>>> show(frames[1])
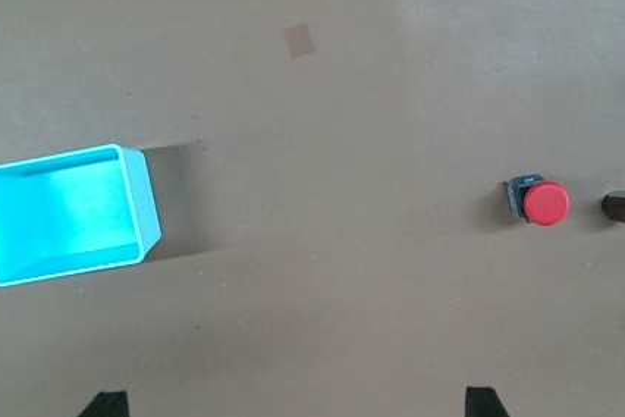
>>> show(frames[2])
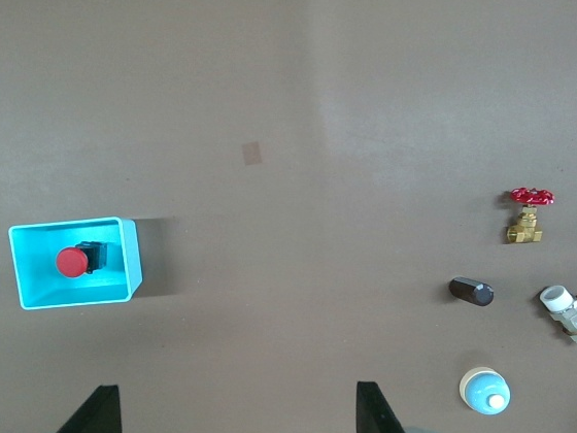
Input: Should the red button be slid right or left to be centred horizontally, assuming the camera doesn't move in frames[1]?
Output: Left.
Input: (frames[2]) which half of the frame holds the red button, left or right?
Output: Left.
